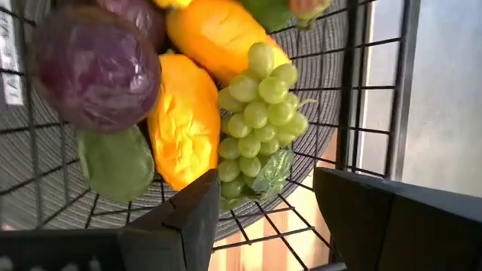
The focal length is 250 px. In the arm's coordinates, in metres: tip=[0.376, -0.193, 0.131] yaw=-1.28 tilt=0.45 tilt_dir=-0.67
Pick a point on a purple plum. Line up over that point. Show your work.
Purple plum: at (95, 68)
Spot straight below the gripper: (216, 148)
Error right in the picture ≈ -0.073 m
Error up in the picture ≈ 0.050 m
Picture right, in the arm's axes = (cos(yaw), sin(yaw)) = (cos(-1.28), sin(-1.28)) = (0.287, -0.958)
Picture up, in the arm's axes = (-sin(yaw), cos(yaw)) = (0.958, 0.287)
Move = error right * picture right + error up * picture up = -0.073 * (0.287, -0.958) + 0.050 * (0.958, 0.287) = (0.027, 0.084) m
Goal = tip + move = (0.376, -0.193) + (0.027, 0.084) = (0.403, -0.109) m
Distance to move = sqrt(0.027^2 + 0.084^2) = 0.088 m
Lined up before moving (within 0.02 m)? 0.088 >= 0.02, so no
